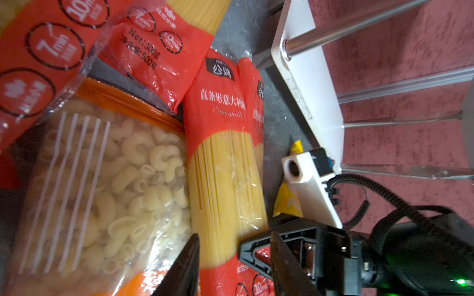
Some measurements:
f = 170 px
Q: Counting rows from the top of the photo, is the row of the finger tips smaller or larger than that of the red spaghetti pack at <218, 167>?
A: larger
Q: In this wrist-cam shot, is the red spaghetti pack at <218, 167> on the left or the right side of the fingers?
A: left
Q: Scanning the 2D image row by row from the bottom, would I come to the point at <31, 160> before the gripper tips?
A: no
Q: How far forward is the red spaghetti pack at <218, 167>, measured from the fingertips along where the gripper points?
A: 7.4 centimetres
